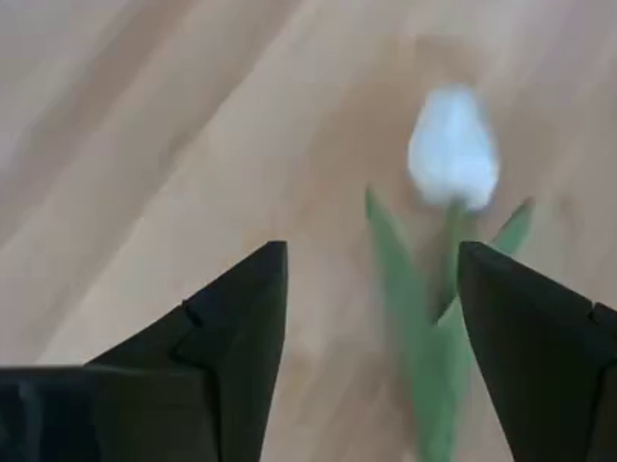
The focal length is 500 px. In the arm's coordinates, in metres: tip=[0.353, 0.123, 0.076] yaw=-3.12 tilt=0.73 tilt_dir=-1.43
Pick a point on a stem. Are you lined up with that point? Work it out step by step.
Stem: at (420, 348)
Going straight down, the gripper lands at: (390, 311)
Error right in the image: about 0.011 m
Error up in the image: about -0.013 m
Image right, in the arm's axes = (cos(yaw), sin(yaw)) = (cos(-3.12), sin(-3.12)) = (-1.000, -0.022)
Image up, in the arm's axes = (-sin(yaw), cos(yaw)) = (0.022, -1.000)
Move = error right * image right + error up * image up = 0.011 * (-1.000, -0.022) + (-0.013) * (0.022, -1.000) = (-0.011, 0.013) m
Goal = tip + move = (0.353, 0.123) + (-0.011, 0.013) = (0.342, 0.136) m
Length of the move = sqrt((-0.011)^2 + 0.013^2) = 0.017 m
Lined up (within 0.02 m)? 0.017 < 0.02, so yes
